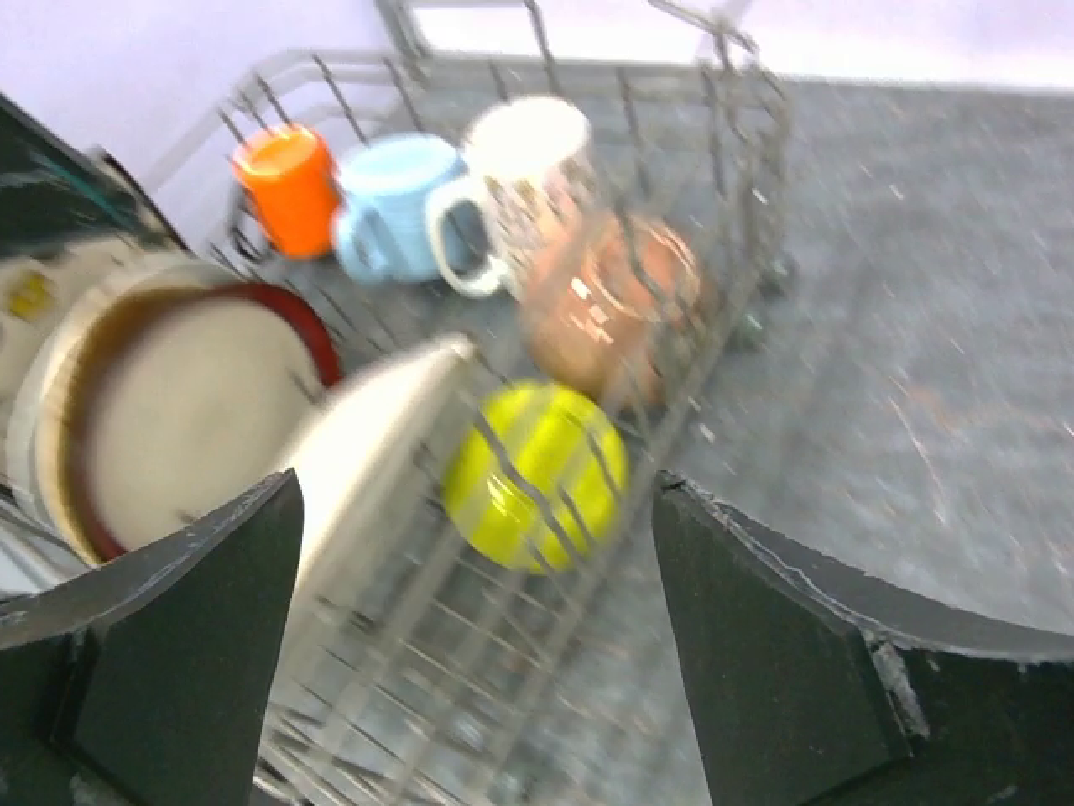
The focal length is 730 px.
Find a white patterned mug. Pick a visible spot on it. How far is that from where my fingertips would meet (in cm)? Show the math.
Where the fingertips would meet: at (475, 487), depth ≈ 15.0 cm
White patterned mug: at (529, 183), depth ≈ 46.7 cm
Ahead = object depth − fingertip depth = 46.7 − 15.0 = 31.7 cm
Right of the fingertips ≈ 3.1 cm
Down from the fingertips ≈ -15.9 cm
Distance = √(ahead² + right² + down²) = √(31.7² + 3.1² + (-15.9)²) = 35.6 cm
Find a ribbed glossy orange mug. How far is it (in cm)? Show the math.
Location: (281, 158)
Edges: (267, 129), (323, 255)
Apparent span = √((323 − 267)² + (255 − 129)²) = 138 px
Real span ≈ 12.2 cm
Depth = focal length × real span ÷ apparent span = 730 × 12.2 ÷ 138 = 64.5 cm
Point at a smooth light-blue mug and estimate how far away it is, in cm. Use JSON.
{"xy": [400, 167], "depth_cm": 57.2}
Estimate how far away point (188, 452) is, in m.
0.436
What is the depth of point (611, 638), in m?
0.440
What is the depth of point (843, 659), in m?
0.071
